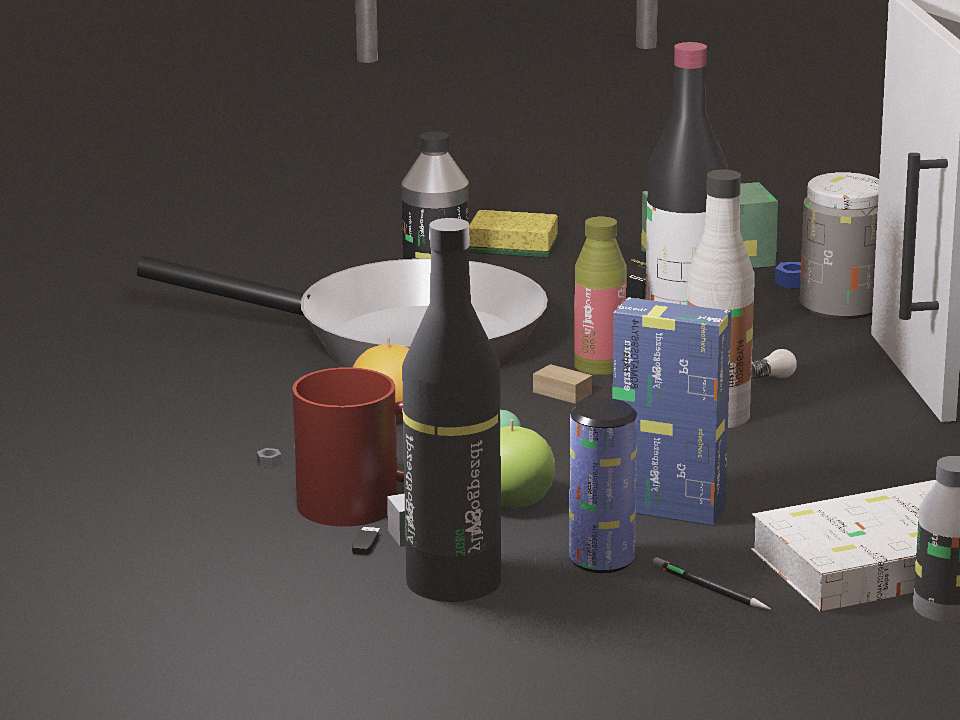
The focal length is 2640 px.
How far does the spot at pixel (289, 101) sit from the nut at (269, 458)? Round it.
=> The distance separating the nut at (269, 458) and the spot at pixel (289, 101) is roughly 4 feet.
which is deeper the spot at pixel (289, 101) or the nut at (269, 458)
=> Of the spot at pixel (289, 101) and the nut at (269, 458), the camera is farther from the spot at pixel (289, 101).
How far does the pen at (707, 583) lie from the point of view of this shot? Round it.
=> The camera depth at the pen at (707, 583) is 7 feet.
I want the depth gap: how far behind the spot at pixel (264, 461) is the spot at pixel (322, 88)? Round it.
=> The spot at pixel (322, 88) is more remote from the camera than the spot at pixel (264, 461) by 4 feet.
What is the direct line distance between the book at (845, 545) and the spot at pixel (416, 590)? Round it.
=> The Euclidean distance from the book at (845, 545) to the spot at pixel (416, 590) measures 1 foot.
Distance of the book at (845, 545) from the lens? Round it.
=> Measured from the camera, the book at (845, 545) is 7 feet away.
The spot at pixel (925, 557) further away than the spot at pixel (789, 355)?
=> No.
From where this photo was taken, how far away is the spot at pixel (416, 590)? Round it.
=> Relative to the camera, the spot at pixel (416, 590) sits at a depth of 7 feet.
